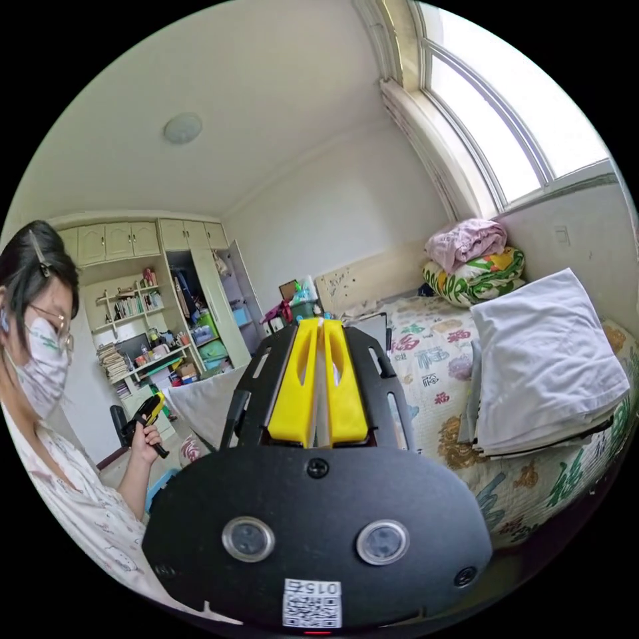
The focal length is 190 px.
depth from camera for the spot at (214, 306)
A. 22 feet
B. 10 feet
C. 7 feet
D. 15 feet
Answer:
B
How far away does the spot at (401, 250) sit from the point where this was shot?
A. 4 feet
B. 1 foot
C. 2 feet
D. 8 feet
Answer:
D
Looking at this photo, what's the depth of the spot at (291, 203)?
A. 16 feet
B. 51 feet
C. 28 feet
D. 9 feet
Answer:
D
